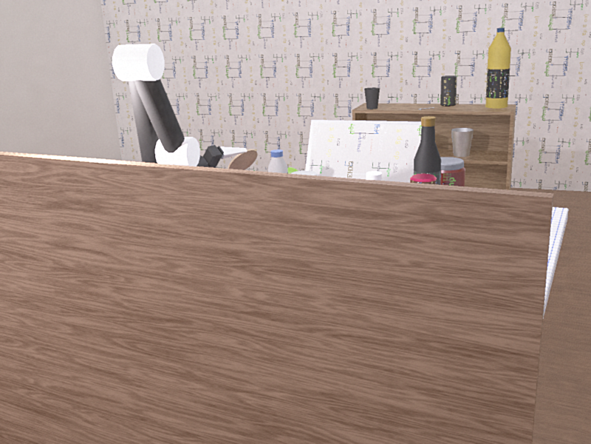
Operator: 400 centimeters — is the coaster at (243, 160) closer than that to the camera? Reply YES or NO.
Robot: YES
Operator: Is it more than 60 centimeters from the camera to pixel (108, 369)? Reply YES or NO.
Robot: YES
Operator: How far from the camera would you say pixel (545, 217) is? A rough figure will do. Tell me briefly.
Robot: It's about 82 centimeters away.
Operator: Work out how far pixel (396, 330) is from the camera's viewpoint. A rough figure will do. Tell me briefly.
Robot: I'd estimate 97 centimeters.
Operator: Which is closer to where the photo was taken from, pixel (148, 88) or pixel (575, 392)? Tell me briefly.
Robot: Pixel (148, 88), it seems.
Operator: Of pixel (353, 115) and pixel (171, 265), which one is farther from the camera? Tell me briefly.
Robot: Pixel (353, 115) is more distant.
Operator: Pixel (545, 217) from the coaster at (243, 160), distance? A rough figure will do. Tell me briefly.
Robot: approx 95 centimeters
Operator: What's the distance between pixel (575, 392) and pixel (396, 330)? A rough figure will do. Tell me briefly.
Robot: Approximately 143 centimeters.
